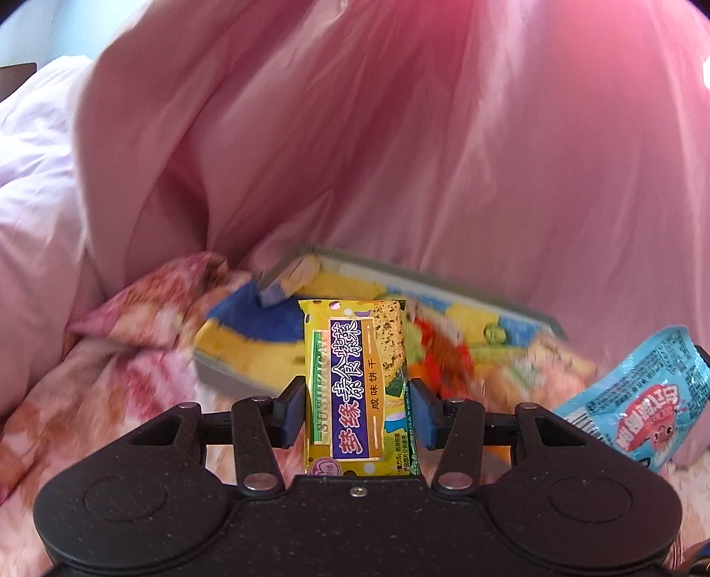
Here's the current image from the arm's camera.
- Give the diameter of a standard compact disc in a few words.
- 12 centimetres
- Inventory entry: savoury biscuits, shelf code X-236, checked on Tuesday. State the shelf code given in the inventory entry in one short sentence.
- The shelf code is X-236.
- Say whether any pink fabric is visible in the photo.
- Yes, there is.
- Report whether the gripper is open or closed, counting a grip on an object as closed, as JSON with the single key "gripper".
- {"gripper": "closed"}
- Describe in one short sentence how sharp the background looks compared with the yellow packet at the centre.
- The background is softly blurred, while the yellow packet is sharper.
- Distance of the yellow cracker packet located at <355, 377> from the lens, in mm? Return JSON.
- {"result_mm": 145}
